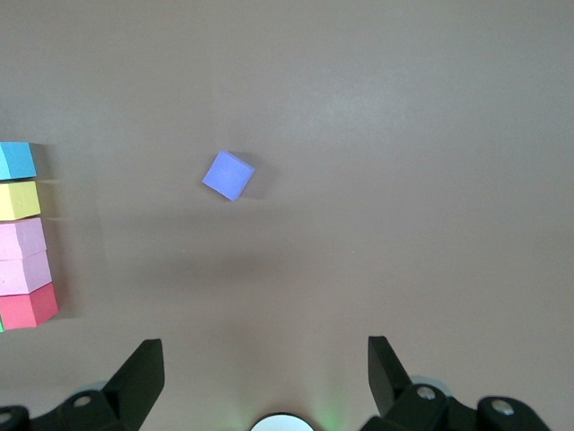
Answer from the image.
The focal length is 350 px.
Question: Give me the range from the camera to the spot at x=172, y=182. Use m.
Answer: 0.622 metres

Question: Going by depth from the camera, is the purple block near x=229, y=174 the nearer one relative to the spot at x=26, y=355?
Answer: Yes

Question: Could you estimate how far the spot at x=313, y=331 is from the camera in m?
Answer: 0.673 metres

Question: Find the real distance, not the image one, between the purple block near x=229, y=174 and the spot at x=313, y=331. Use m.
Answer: 0.344 metres

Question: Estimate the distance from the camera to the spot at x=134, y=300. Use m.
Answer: 0.667 metres

